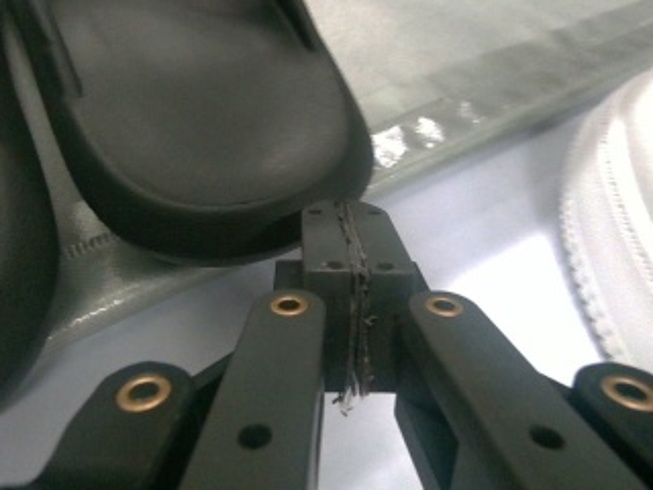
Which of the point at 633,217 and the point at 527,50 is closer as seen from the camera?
the point at 633,217

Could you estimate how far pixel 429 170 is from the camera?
6.51 inches

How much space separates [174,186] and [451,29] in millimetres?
169

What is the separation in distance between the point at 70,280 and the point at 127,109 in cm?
5.2

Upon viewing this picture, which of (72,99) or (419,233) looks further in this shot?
(419,233)

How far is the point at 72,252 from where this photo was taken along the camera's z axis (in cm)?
13.1

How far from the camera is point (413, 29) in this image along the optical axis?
212 millimetres

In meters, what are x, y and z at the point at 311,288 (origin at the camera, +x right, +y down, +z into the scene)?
(-0.003, 0.008, 0.082)

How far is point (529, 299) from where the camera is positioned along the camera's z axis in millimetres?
140

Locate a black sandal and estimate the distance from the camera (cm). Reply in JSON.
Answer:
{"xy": [207, 123], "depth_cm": 12.3}

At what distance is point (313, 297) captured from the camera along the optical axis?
7.8 cm

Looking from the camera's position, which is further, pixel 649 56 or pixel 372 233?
pixel 649 56

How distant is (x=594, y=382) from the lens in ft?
0.20

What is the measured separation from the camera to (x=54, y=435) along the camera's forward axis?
0.11 m

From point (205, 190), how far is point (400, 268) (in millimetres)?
55

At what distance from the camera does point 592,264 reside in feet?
0.43

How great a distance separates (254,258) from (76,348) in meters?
0.06

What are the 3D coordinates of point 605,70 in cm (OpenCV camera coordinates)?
(12.7, -8.0, 20.5)
